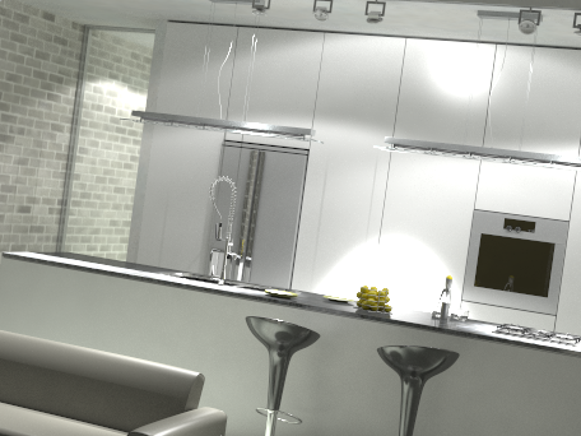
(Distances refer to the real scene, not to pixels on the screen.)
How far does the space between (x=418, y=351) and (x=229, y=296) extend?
158 cm

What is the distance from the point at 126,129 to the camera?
34.3 ft

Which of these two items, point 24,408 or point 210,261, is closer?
point 24,408

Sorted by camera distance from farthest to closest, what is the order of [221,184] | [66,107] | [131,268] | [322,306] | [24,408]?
[66,107], [221,184], [131,268], [322,306], [24,408]

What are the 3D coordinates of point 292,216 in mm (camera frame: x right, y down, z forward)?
(12, -16, 9156)

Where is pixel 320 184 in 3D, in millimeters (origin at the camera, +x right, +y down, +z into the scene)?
(237, -272, 9126)

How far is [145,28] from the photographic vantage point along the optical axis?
1039 centimetres

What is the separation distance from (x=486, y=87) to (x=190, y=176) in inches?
100

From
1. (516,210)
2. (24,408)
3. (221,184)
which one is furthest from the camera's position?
(221,184)

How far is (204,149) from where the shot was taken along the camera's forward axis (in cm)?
948

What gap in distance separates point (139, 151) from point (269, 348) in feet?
13.7

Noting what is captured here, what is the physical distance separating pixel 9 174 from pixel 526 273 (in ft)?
14.7

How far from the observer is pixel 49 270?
7777 millimetres

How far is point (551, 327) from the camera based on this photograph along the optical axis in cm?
850

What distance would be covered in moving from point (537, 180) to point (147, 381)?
403cm

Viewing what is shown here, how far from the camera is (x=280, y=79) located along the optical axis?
30.4 ft

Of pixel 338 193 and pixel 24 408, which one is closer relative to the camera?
pixel 24 408

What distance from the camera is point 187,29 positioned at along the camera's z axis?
9.56 meters

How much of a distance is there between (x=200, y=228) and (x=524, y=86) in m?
2.85

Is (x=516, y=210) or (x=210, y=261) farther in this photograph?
(x=210, y=261)

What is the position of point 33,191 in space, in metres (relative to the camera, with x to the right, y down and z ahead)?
(-2.34, -0.24, 10.18)

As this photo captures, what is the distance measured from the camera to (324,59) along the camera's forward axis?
9.14m

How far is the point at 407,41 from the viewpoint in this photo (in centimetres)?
892
